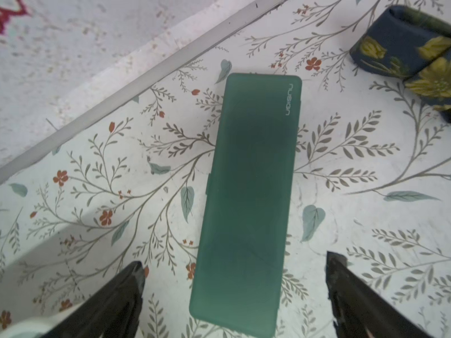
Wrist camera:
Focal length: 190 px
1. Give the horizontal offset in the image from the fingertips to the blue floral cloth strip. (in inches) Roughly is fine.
right: 6
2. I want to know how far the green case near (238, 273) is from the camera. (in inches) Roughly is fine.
6
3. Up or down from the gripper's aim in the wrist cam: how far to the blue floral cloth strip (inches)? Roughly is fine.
up: 4
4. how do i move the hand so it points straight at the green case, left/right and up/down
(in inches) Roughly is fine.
right: 0 / down: 2
